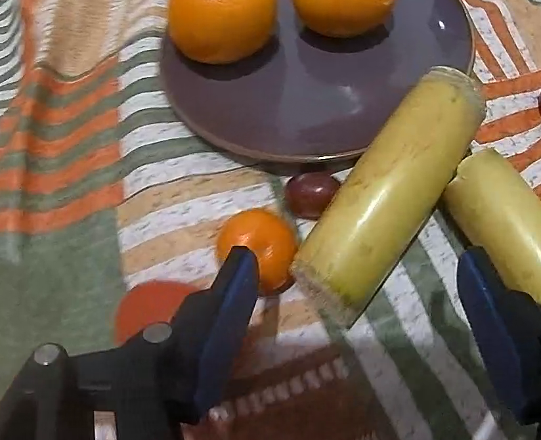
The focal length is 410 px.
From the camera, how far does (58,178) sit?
21.7 centimetres

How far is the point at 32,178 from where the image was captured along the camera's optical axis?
0.215 metres

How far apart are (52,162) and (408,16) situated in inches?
9.70

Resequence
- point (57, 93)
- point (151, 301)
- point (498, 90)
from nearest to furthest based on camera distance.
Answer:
point (151, 301) → point (498, 90) → point (57, 93)

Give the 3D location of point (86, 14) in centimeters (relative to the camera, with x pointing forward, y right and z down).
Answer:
(27.3, -15.9, -15.4)

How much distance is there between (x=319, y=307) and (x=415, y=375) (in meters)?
0.048

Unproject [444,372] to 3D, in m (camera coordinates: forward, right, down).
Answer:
(0.139, 0.064, 0.062)

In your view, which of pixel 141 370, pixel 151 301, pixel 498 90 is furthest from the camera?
pixel 498 90

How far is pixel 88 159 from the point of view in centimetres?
21.7

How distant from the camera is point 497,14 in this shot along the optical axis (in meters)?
0.212

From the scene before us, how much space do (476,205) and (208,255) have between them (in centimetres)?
11.8

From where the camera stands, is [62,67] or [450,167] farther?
[62,67]

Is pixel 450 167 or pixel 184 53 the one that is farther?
pixel 184 53

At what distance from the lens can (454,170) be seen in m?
0.153

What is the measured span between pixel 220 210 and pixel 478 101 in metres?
0.127

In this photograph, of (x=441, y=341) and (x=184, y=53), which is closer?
(x=441, y=341)

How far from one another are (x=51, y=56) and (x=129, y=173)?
0.412 ft

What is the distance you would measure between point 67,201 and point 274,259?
0.430ft

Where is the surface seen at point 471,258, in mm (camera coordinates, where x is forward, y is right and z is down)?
(103, 55, 12)

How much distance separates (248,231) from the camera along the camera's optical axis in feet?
0.527

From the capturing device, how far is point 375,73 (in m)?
0.216

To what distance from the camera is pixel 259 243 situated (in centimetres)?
15.9

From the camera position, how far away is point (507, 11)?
0.692 ft
